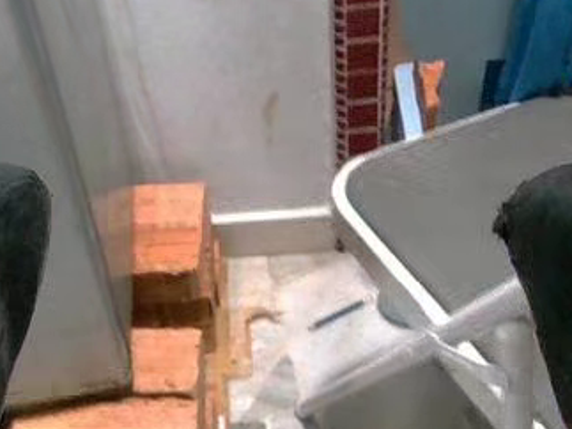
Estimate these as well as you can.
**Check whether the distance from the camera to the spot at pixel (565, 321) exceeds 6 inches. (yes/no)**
No

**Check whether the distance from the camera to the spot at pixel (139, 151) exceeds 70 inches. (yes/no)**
No

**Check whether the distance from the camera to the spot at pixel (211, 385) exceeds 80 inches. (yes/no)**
No

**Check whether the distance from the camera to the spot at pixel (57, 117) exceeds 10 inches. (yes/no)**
Yes

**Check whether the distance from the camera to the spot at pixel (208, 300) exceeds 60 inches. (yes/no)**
No

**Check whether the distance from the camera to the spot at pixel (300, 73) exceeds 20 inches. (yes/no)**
Yes

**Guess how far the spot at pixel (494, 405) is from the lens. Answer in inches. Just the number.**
21.3

